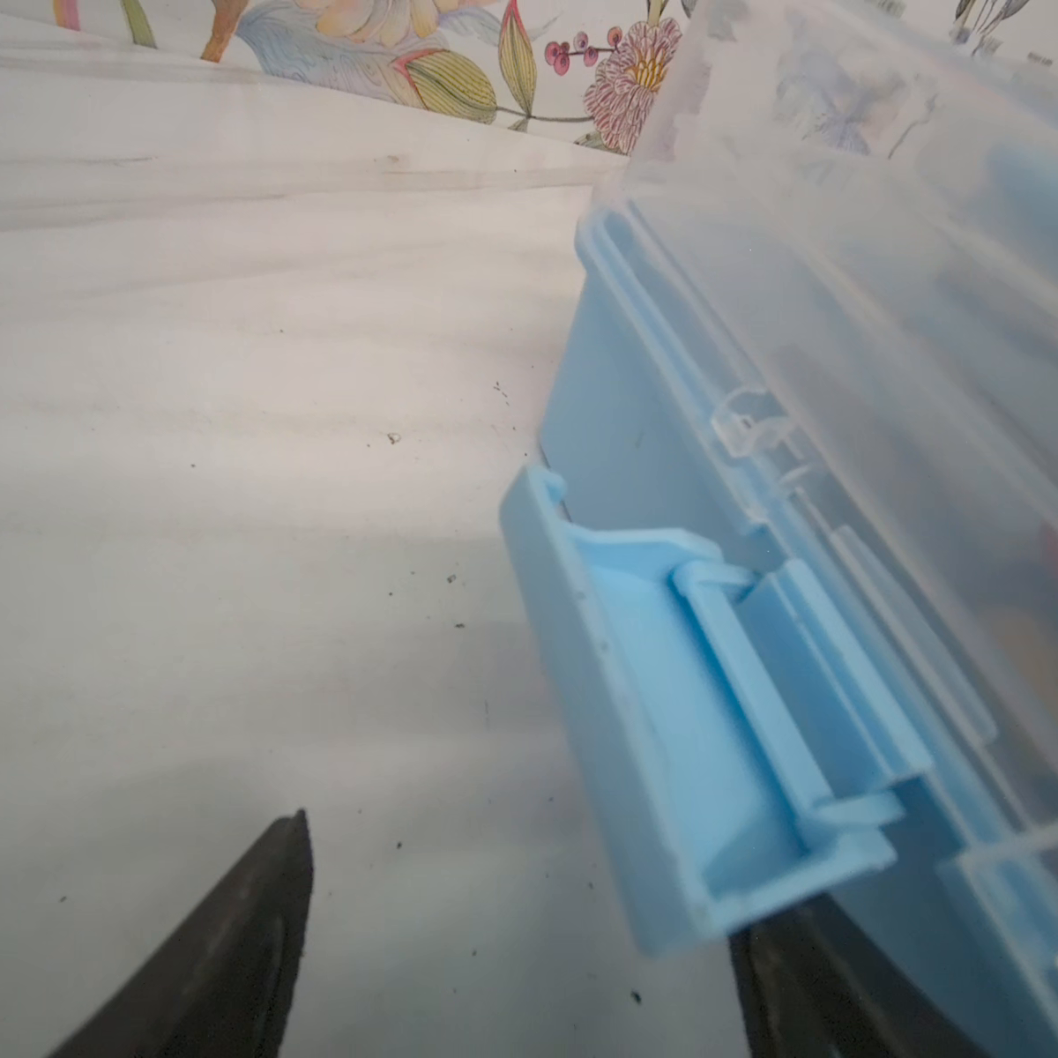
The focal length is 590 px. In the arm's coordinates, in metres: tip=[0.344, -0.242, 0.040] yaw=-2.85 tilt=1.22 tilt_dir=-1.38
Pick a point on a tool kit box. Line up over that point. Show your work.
Tool kit box: pixel (863, 648)
Where the gripper would land: (466, 907)
Error right in the picture ≈ 0.040 m
Error up in the picture ≈ 0.017 m
Picture right, in the arm's axes = (cos(yaw), sin(yaw)) = (cos(-2.85), sin(-2.85)) = (-0.958, -0.287)
Picture up, in the arm's axes = (-sin(yaw), cos(yaw)) = (0.287, -0.958)
Move = error right · picture right + error up · picture up = 0.040 · (-0.958, -0.287) + 0.017 · (0.287, -0.958) = (-0.033, -0.028) m
Goal = tip + move = (0.344, -0.242) + (-0.033, -0.028) = (0.311, -0.270) m
Length of the move = √((-0.033)² + (-0.028)²) = 0.043 m
Lined up before moving (within 0.02 m)? 0.043 ≥ 0.02, so no
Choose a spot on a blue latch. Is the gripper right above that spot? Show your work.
Blue latch: pixel (793, 765)
Where the gripper would land: (466, 907)
Error right in the picture ≈ 0.028 m
Error up in the picture ≈ 0.003 m
Picture right, in the arm's axes = (cos(yaw), sin(yaw)) = (cos(-2.85), sin(-2.85)) = (-0.958, -0.287)
Picture up, in the arm's axes = (-sin(yaw), cos(yaw)) = (0.287, -0.958)
Move = error right · picture right + error up · picture up = 0.028 · (-0.958, -0.287) + 0.003 · (0.287, -0.958) = (-0.026, -0.011) m
Goal = tip + move = (0.344, -0.242) + (-0.026, -0.011) = (0.318, -0.253) m
Length of the move = √((-0.026)² + (-0.011)²) = 0.028 m
Lined up (within 0.02 m)? 0.028 ≥ 0.02, so no
